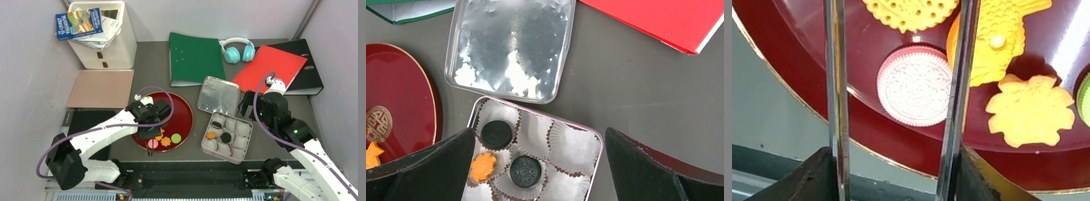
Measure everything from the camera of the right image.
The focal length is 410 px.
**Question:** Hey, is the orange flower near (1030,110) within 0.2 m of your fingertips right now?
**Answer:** Yes.

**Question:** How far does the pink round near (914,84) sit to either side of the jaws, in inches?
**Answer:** 0.4 in to the right.

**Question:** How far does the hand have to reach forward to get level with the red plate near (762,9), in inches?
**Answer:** 3.2 in.

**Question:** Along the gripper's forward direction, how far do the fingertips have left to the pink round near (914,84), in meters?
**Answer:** 0.063 m.

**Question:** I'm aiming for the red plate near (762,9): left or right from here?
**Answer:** Left.

